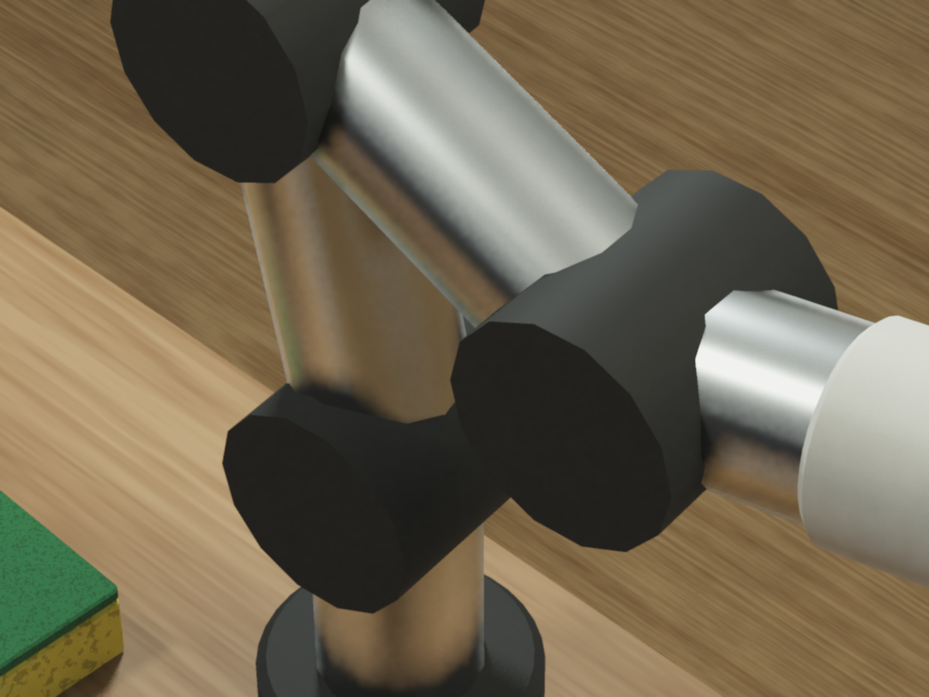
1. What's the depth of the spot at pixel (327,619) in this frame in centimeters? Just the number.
116.8
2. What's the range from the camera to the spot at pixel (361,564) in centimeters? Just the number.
110.7
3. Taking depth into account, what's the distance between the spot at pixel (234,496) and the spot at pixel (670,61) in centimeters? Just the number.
193.6
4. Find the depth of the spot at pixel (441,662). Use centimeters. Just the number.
117.1
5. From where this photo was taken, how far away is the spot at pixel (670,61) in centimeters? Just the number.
302.7
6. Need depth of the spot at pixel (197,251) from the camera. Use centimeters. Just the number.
283.5
